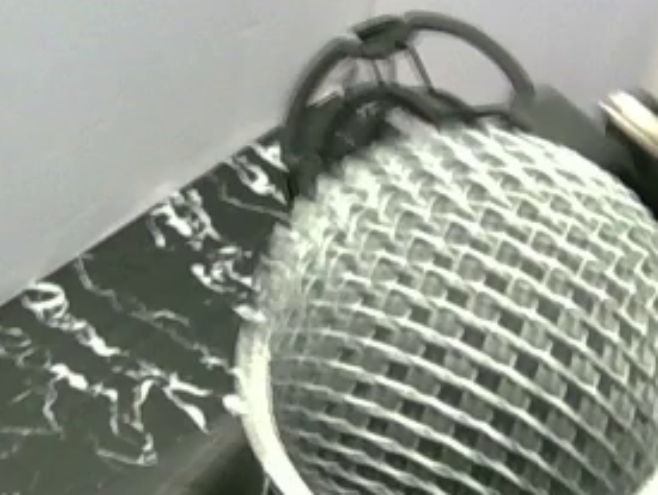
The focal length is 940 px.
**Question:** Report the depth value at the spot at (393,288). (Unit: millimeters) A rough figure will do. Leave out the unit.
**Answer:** 117

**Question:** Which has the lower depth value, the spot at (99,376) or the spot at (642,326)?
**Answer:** spot at (642,326)

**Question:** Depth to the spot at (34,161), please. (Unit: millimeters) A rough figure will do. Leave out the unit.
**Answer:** 697

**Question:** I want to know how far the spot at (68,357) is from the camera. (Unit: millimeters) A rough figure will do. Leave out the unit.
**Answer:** 710

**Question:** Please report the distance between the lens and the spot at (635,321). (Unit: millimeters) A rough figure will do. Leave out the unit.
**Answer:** 115

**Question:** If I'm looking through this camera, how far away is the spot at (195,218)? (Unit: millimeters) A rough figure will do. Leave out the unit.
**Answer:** 825

